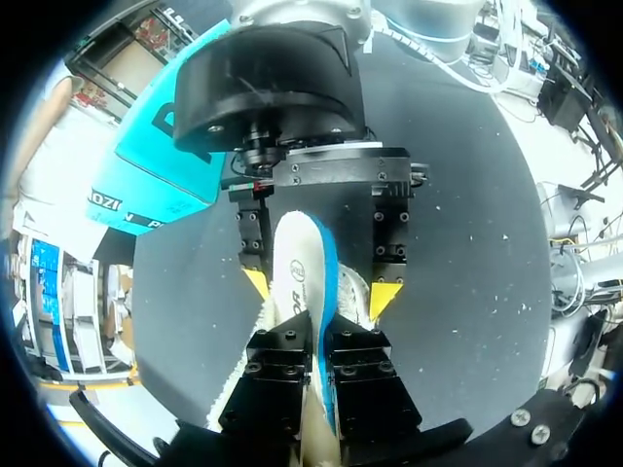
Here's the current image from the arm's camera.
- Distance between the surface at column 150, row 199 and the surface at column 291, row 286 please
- I'd say 8.7 inches.
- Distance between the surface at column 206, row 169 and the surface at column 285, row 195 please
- I'd say 4.7 inches.
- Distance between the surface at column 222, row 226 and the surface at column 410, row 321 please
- I'd say 8.7 inches.
